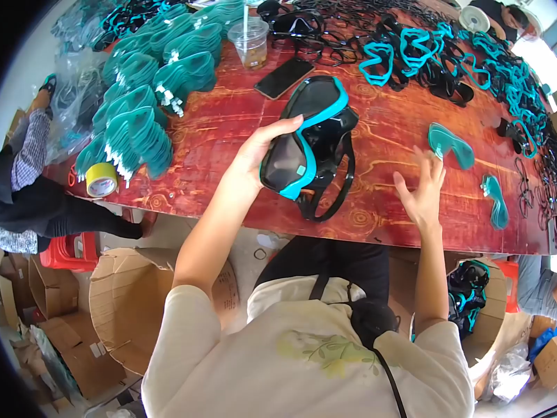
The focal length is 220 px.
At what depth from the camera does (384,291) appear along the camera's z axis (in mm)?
486

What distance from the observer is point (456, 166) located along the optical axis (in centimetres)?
39.4

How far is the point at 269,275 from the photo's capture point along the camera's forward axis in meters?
0.557

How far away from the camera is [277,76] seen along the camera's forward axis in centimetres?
55.4

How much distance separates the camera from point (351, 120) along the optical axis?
23.7 cm

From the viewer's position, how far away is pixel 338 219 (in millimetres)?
405

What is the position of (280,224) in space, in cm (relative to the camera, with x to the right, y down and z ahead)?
(0.4, 3.0, 40.9)

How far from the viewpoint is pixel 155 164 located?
0.427 metres

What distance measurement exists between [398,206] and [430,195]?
0.096 m

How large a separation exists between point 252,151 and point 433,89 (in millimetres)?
555

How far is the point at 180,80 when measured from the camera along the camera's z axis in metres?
0.420

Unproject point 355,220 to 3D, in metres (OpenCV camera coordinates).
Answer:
(0.150, 0.021, 0.401)

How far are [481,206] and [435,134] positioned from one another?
0.789ft

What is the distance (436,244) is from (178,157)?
22.41 inches

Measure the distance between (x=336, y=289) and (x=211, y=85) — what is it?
0.565 meters

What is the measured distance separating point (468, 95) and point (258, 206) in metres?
0.690

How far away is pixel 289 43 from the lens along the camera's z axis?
47.1cm

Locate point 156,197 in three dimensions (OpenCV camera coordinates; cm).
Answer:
(-28.6, -2.8, 44.3)
